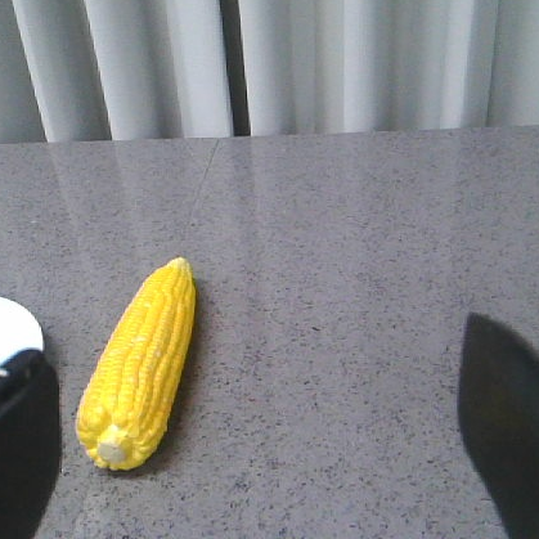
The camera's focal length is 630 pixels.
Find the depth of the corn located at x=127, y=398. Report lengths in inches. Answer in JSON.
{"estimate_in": 13.6}

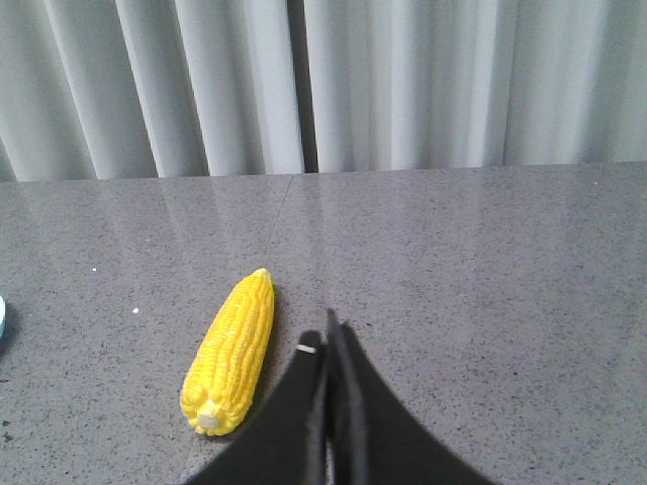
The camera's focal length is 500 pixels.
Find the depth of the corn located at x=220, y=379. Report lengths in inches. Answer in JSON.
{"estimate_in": 13.4}

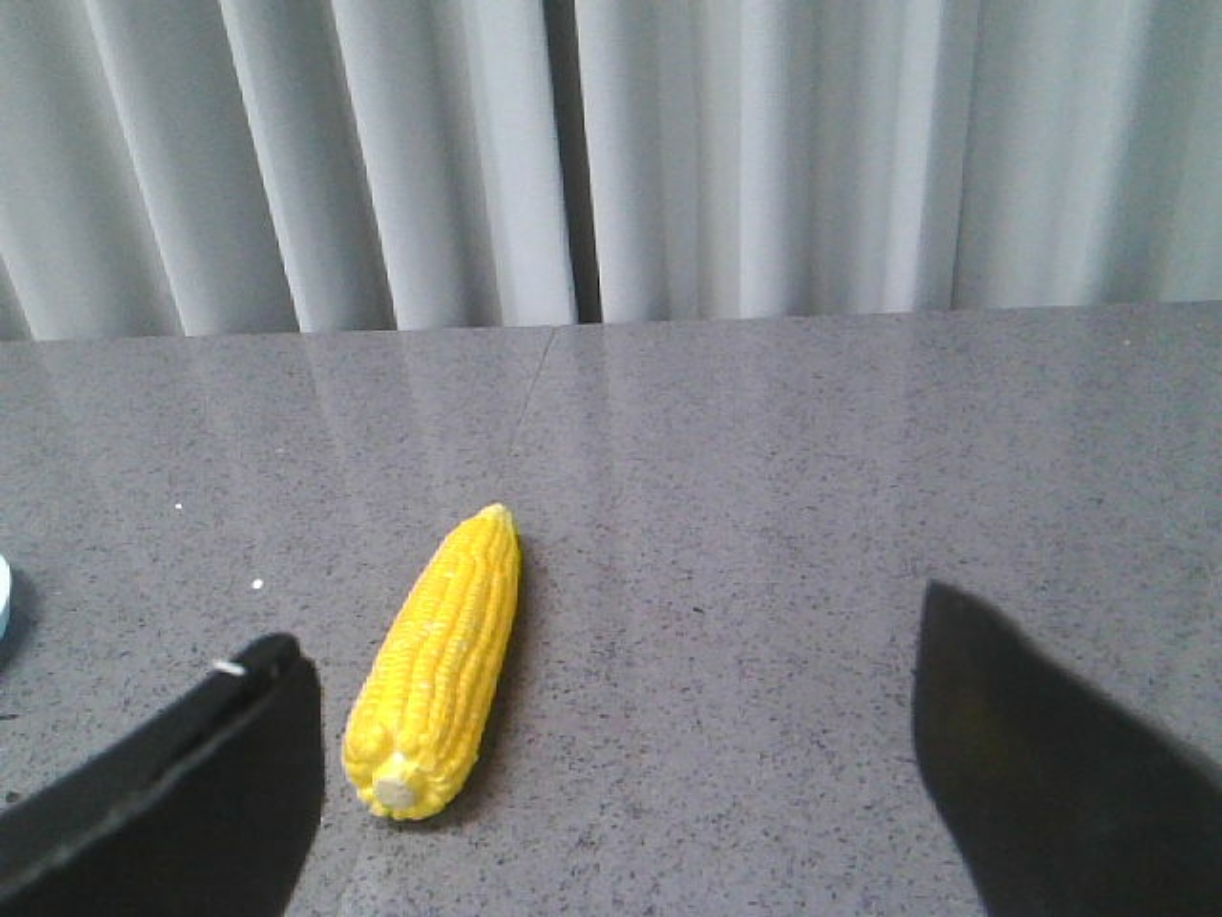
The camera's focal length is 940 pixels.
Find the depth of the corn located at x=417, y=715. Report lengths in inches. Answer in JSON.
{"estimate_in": 13.5}

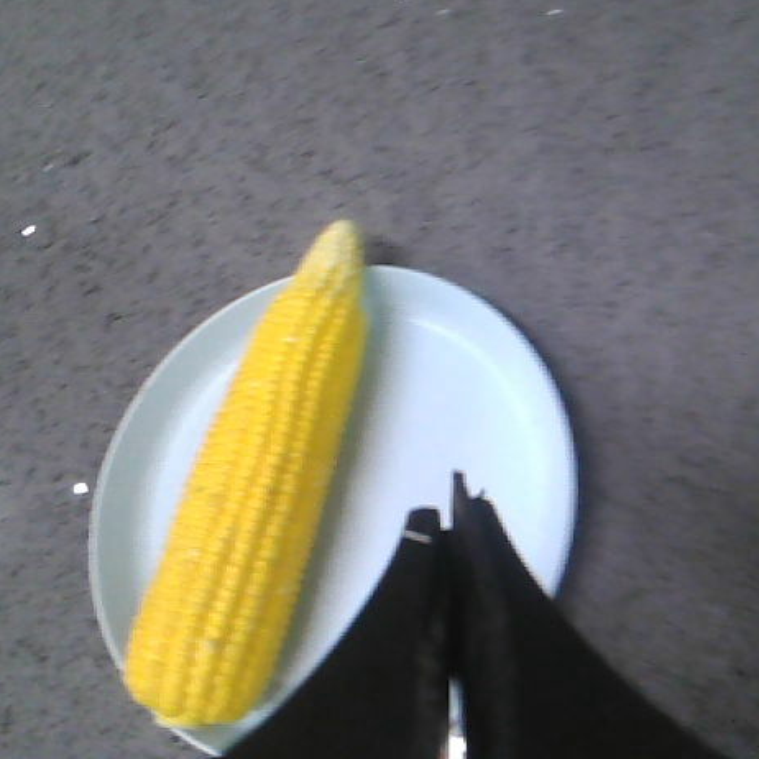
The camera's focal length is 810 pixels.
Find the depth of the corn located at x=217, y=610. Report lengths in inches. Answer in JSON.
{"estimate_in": 10.5}

